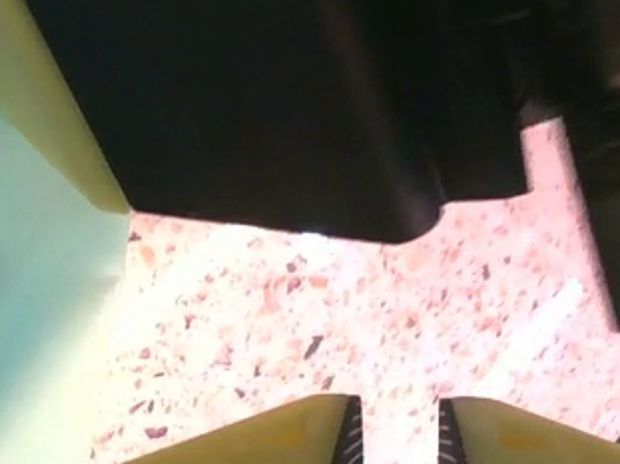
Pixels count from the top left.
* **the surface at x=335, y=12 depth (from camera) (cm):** 7
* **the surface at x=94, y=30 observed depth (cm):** 8
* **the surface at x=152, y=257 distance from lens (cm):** 14
